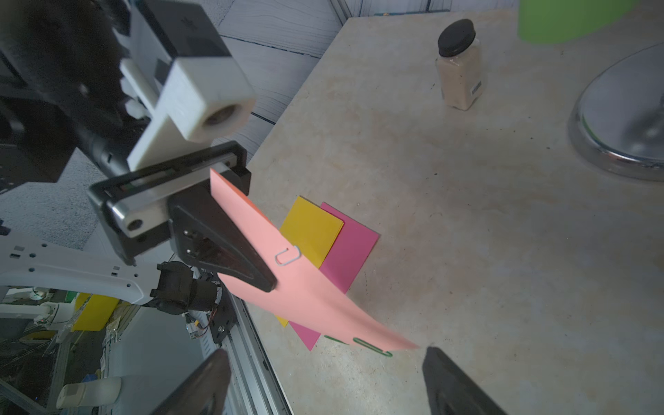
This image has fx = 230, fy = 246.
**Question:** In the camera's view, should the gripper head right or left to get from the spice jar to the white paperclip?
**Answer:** left

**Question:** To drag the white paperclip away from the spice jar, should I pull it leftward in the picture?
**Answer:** yes

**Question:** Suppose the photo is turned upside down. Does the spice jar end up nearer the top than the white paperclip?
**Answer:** no

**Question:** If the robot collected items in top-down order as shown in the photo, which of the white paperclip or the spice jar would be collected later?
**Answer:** the white paperclip

